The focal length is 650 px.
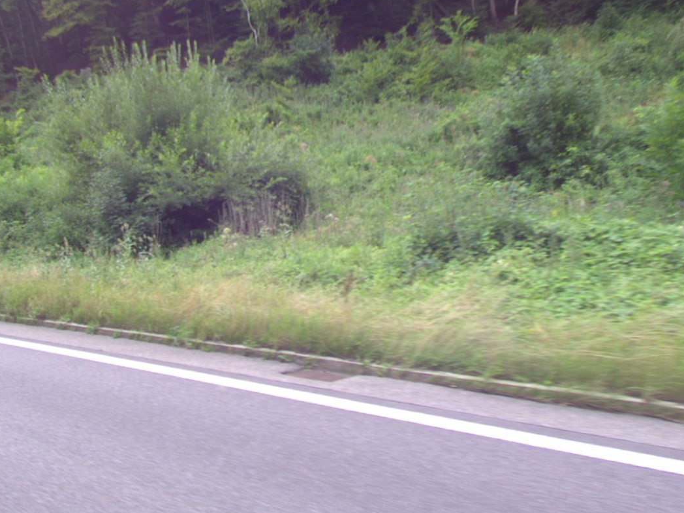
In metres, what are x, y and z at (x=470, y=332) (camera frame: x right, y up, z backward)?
(1.46, -0.85, -7.64)

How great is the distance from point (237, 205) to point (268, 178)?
2141 mm

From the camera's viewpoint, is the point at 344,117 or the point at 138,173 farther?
the point at 344,117

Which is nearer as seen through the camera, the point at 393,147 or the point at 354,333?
the point at 354,333

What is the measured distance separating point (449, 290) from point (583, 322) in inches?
123

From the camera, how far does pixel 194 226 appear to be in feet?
69.7

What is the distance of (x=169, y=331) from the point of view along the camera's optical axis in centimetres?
1010

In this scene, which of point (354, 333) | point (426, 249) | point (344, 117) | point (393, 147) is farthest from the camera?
point (344, 117)

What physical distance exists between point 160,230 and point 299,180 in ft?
21.5

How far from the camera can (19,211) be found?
24576 mm

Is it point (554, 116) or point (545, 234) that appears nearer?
point (545, 234)

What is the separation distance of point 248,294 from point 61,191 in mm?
18213

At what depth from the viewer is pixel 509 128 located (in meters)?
25.3

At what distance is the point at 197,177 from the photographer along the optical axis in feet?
63.8

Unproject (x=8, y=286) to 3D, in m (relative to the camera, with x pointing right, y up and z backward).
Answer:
(-8.08, -0.71, -15.21)

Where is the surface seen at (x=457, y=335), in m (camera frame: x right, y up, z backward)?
(1.28, -0.85, -7.45)

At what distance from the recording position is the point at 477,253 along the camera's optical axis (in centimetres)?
1228

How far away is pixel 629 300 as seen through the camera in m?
7.83

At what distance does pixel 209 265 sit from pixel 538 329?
33.5 feet

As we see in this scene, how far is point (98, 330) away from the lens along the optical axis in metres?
11.1

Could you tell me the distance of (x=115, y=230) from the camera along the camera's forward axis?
1895 cm

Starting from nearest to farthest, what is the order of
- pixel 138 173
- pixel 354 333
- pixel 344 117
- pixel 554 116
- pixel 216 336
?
pixel 354 333, pixel 216 336, pixel 138 173, pixel 554 116, pixel 344 117

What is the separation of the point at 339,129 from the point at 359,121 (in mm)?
1423
